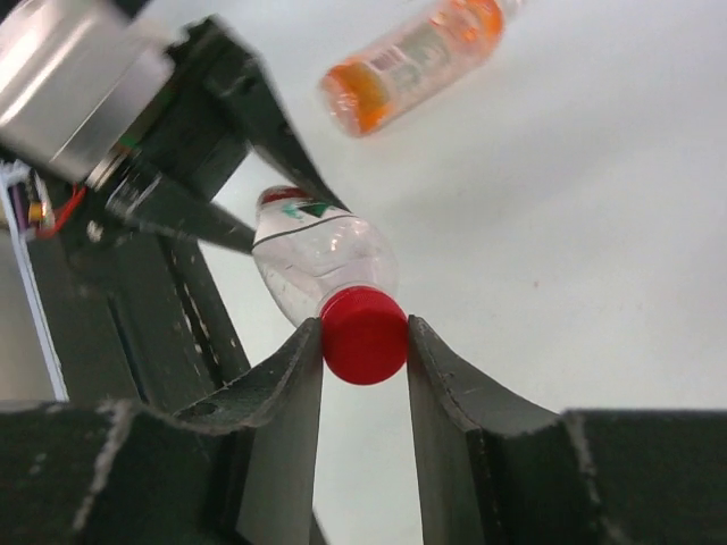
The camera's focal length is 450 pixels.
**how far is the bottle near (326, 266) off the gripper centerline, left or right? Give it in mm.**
The lateral offset of the bottle near (326, 266) from the gripper fingertips is 17 mm left.

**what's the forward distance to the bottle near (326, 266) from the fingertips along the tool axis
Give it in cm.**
Counting only the direction the gripper points, the bottle near (326, 266) is ahead of the jaw tips by 4.3 cm.

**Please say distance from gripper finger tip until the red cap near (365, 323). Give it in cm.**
Measured from the fingertips, the red cap near (365, 323) is 0.9 cm away.

